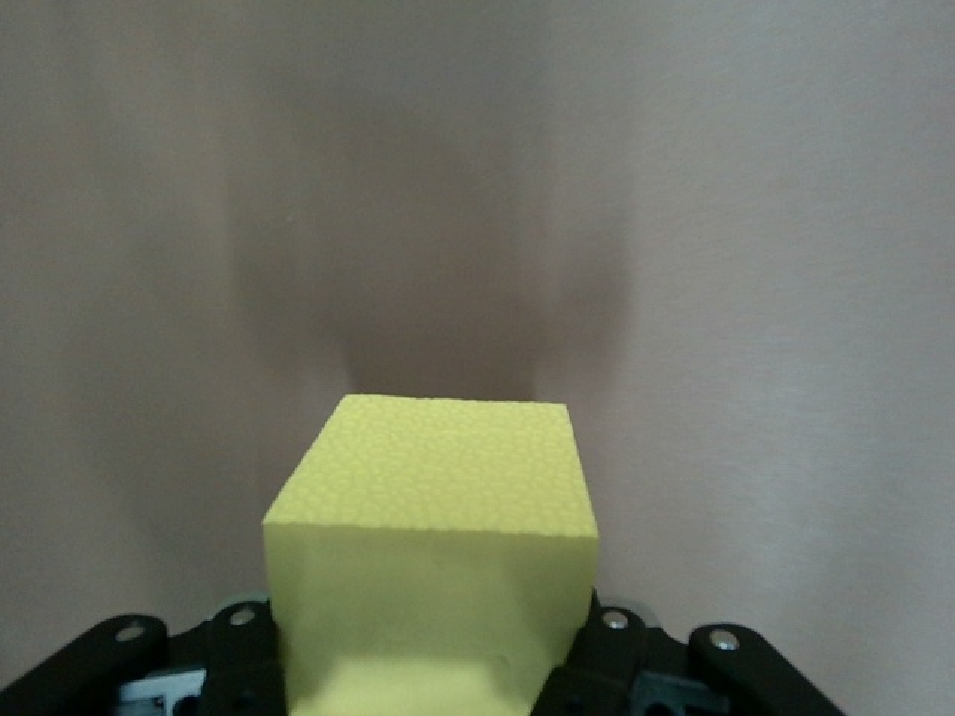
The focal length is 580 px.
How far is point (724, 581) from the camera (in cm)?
21.2
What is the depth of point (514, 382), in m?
0.214
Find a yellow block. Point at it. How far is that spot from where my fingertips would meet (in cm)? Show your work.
Where the fingertips would meet: pixel (445, 583), depth ≈ 16.4 cm
Yellow block: pixel (433, 528), depth ≈ 10.3 cm
Ahead = object depth - fingertip depth = 10.3 - 16.4 = -6.1 cm
Right of the fingertips ≈ 0.2 cm
Down from the fingertips ≈ -3.3 cm
Total distance = √(ahead² + right² + down²) = √((-6.1)² + 0.2² + (-3.3)²) = 6.9 cm
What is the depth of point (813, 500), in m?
0.199
